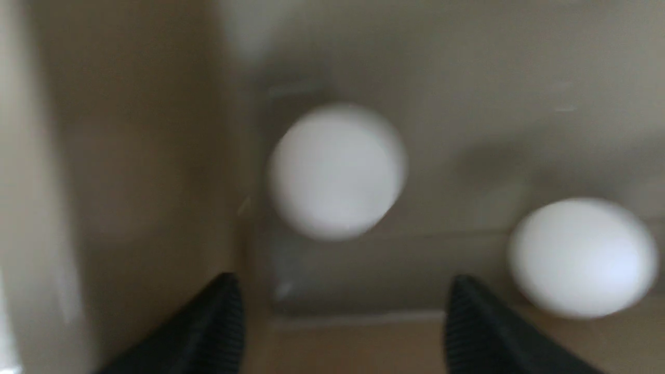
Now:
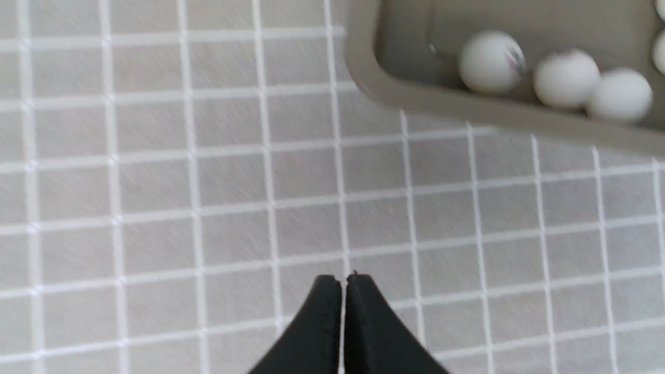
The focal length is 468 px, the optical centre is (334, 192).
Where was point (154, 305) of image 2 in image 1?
out of view
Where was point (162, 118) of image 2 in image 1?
out of view
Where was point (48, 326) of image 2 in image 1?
out of view
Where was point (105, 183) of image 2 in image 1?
out of view
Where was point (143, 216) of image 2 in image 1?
out of view
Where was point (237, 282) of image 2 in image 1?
out of view
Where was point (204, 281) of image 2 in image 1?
out of view
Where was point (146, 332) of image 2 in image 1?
out of view
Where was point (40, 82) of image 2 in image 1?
out of view
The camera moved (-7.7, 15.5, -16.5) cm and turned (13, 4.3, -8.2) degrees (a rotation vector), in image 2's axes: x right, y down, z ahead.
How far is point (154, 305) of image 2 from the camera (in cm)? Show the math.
Match in image 1: out of view, so can't triangulate
Depth ≈ 29.3 cm
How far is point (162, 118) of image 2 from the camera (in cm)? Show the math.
Match in image 1: out of view, so can't triangulate
Depth ≈ 30.1 cm
